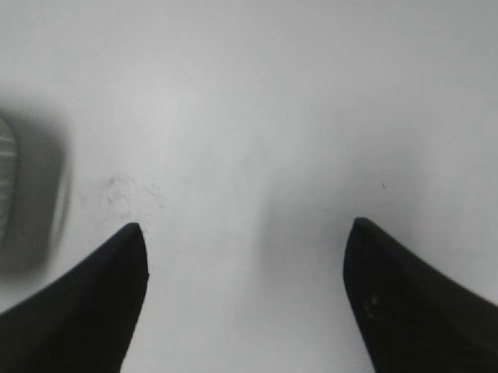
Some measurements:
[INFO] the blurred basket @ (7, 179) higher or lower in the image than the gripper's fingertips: Higher.
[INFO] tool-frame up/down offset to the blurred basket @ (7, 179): 49 millimetres down.
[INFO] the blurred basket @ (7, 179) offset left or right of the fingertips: 174 millimetres left.
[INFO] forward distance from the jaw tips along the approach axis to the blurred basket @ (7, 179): 161 millimetres.
